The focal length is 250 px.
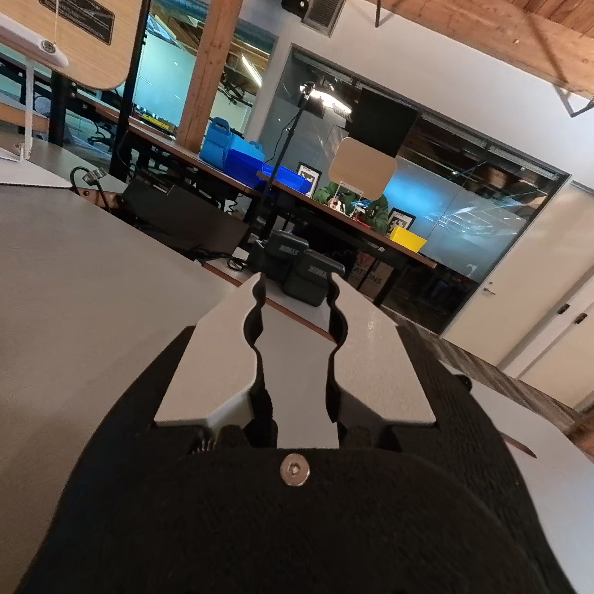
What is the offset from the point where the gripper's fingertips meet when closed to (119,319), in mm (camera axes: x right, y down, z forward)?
(-148, 32, 56)

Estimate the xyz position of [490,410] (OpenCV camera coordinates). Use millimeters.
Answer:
(309, 181, 399)

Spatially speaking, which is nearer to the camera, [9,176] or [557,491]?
[557,491]

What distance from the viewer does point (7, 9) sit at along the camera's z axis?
0.288 metres

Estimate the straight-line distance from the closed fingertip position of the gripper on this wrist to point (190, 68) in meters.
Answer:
5.021

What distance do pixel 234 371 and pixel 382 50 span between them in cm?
426.5

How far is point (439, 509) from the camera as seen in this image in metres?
0.045

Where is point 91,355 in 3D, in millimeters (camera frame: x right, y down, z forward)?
(-139, 40, 169)

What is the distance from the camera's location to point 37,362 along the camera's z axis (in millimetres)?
150

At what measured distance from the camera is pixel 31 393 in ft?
0.441

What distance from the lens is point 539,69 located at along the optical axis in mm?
2640

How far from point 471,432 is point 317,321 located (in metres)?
0.329

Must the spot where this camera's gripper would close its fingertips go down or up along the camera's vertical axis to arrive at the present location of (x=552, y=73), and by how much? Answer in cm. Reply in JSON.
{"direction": "up", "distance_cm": 234.3}

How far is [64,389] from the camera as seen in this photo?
0.471 feet

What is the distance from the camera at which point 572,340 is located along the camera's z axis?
10.970 ft

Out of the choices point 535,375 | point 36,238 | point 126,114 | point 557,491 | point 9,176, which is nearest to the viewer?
point 36,238

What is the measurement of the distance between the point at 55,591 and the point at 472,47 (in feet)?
14.299

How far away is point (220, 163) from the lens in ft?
6.153

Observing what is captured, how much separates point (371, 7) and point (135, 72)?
9.946 feet

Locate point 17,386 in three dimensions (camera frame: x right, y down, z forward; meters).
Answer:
(-0.151, 0.048, 0.134)

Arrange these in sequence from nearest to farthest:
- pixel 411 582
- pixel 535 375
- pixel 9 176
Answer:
pixel 411 582, pixel 9 176, pixel 535 375

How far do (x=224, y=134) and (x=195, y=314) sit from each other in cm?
201.7

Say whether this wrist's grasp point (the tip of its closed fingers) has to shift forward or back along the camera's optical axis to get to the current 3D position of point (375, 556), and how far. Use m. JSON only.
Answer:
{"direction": "back", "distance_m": 0.113}

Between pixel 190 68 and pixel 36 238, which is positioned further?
pixel 190 68

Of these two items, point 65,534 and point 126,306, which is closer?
point 65,534

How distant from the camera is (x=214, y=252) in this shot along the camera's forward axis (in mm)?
452

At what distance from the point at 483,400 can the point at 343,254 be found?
1.206m
